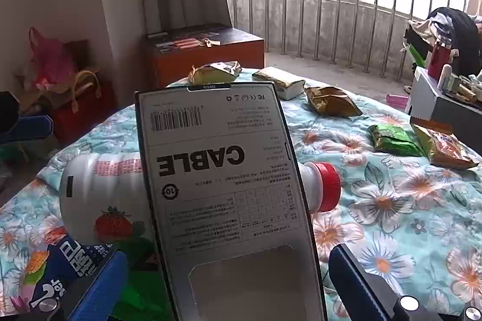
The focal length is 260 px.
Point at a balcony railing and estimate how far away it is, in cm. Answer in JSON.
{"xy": [339, 19], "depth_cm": 174.6}
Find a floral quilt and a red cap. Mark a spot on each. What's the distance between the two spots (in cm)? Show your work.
Floral quilt: pixel (424, 227), depth: about 20.4 cm
Red cap: pixel (330, 175), depth: about 19.2 cm
Gap across the image: about 12.9 cm
Depth gap = 20.4 - 19.2 = 1.2 cm
Straight-line distance = sqrt(gap across the image^2 + depth gap^2) = sqrt(12.9^2 + 1.2^2) = 13.0 cm
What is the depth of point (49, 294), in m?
0.168
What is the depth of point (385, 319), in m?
0.062
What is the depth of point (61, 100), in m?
1.049
